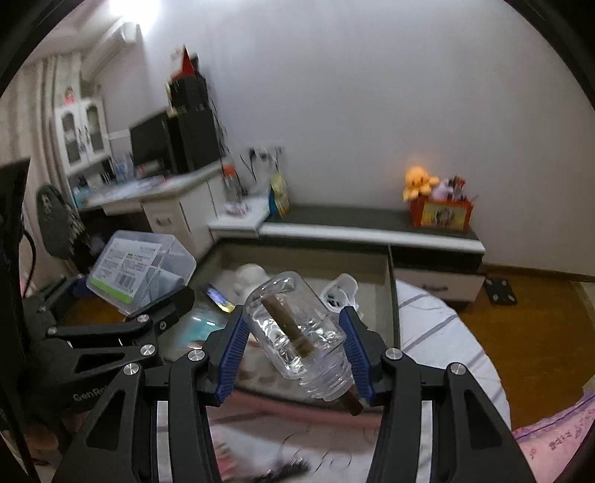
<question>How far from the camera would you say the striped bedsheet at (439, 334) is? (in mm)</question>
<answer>222 millimeters.</answer>
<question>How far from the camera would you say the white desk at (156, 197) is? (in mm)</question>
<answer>964 millimeters.</answer>
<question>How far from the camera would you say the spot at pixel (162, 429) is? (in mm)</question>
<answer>154 millimeters.</answer>
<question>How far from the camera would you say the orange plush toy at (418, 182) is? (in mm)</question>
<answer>935 millimeters.</answer>
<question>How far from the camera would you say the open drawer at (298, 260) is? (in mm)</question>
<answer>349 millimeters.</answer>
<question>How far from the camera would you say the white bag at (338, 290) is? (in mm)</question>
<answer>246 millimeters.</answer>
